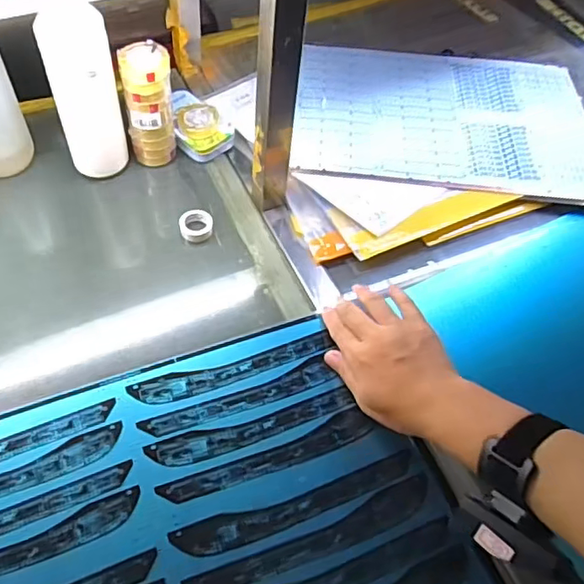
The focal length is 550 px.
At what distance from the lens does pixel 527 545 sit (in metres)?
0.383

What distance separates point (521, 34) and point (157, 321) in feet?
2.218

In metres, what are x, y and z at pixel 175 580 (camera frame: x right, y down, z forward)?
(-0.088, 0.215, 0.406)

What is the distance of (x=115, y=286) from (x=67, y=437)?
165 millimetres

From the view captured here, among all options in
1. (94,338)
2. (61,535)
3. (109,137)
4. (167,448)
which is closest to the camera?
(61,535)

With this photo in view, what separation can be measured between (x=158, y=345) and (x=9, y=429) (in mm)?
149

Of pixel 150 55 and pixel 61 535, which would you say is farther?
pixel 150 55

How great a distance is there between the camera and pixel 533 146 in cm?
70.2

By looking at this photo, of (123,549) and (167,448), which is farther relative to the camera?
(167,448)

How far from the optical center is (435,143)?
0.695 m

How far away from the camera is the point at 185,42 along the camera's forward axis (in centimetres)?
70.9

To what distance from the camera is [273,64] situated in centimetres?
47.2

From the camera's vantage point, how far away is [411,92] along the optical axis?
0.746 metres

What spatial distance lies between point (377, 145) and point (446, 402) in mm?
362

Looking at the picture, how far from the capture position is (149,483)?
0.442 metres

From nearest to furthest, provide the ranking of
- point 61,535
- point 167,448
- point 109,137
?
point 61,535, point 167,448, point 109,137

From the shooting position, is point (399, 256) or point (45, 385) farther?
point (399, 256)

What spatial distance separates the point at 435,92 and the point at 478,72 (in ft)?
0.253

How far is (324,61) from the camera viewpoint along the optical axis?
773 mm

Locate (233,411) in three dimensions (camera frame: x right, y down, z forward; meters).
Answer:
(-0.053, 0.106, 0.487)

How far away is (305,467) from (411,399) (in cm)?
10.6

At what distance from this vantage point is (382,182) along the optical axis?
2.121ft

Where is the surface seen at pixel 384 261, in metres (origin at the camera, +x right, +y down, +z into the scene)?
(0.096, -0.033, 0.608)
